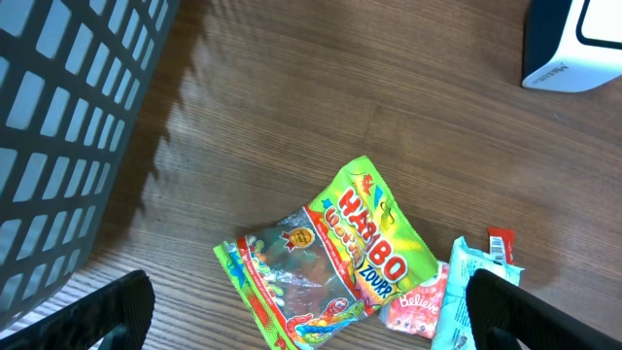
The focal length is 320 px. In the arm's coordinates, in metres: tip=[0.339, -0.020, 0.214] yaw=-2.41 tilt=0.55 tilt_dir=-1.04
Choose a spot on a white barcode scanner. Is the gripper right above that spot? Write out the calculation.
White barcode scanner: pixel (573, 27)
Spot straight below the gripper: (284, 227)
Offset right in the picture ≈ 0.271 m
Offset up in the picture ≈ 0.195 m
Picture right, in the arm's axes = (cos(yaw), sin(yaw)) = (cos(-2.41), sin(-2.41)) = (-0.744, -0.668)
Picture up, in the arm's axes = (-sin(yaw), cos(yaw)) = (0.668, -0.744)
Move = offset right * picture right + offset up * picture up = 0.271 * (-0.744, -0.668) + 0.195 * (0.668, -0.744) = (-0.071, -0.326) m
Target = tip + move = (0.339, -0.020) + (-0.071, -0.326) = (0.268, -0.346) m
Distance to move = sqrt((-0.071)^2 + (-0.326)^2) = 0.334 m
Lined up (within 0.02 m)? 0.334 >= 0.02, so no
